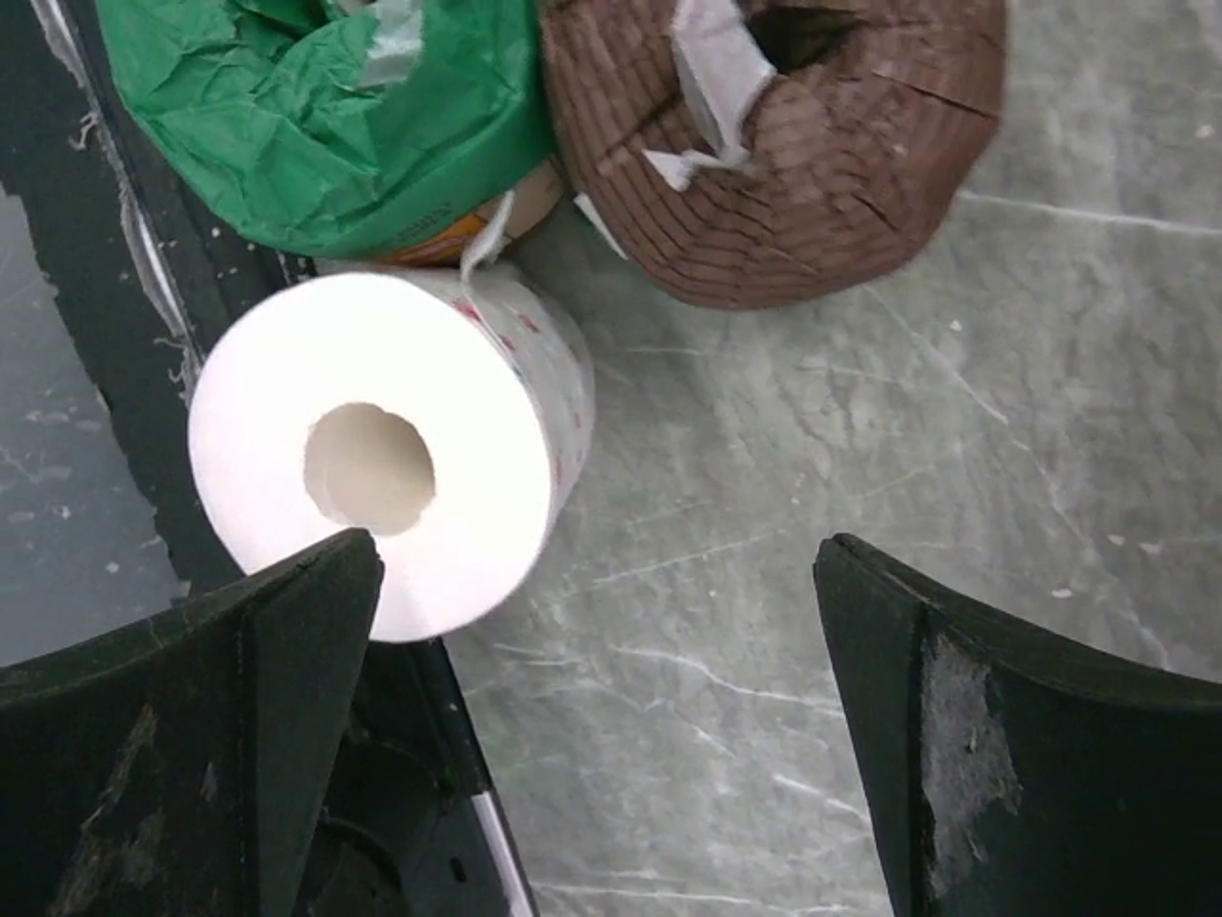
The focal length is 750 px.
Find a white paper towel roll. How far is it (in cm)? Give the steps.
Location: (401, 411)
Opposite edges: (223, 338), (556, 514)
Size in the image = sqrt((556 - 223)^2 + (514 - 338)^2) = 377 px
True size ≈ 10.3 cm
Depth = focal length * true size / size in the image = 750 * 10.3 / 377 = 20.5 cm
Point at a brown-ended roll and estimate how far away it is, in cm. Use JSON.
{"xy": [875, 113], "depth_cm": 16.9}
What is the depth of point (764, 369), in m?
0.310
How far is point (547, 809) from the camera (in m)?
0.379
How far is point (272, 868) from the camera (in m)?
0.105
